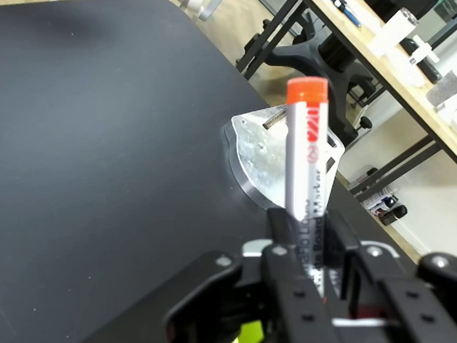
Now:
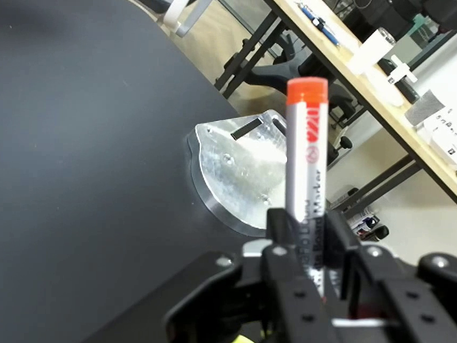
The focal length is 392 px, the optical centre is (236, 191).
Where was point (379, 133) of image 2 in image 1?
[399, 113]
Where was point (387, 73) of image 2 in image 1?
[409, 53]
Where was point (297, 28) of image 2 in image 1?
[319, 10]
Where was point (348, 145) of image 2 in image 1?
[368, 125]
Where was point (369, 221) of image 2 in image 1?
[387, 200]
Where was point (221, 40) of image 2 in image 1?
[240, 20]
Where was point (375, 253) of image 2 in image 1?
on the gripper
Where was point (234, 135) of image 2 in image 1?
[265, 125]
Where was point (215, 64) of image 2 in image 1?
[235, 44]
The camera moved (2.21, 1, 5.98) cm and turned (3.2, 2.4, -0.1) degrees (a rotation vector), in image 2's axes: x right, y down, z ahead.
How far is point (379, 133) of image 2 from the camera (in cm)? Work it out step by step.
Same point in image 1: (399, 113)
Lens distortion: small
Without the rotation = (399, 113) rotated by (-3.2, -2.4, 0.1) degrees = (379, 137)
Shift in y = 137 - 133 = 4 px, too small to triangulate
Estimated depth: about 205.8 cm
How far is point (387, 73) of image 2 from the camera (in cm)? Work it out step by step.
Same point in image 1: (409, 53)
Lens distortion: small
Without the rotation = (409, 53) rotated by (-3.2, -2.4, 0.1) degrees = (387, 80)
Shift in y = 80 - 73 = 7 px, too small to triangulate
Estimated depth: about 157.7 cm
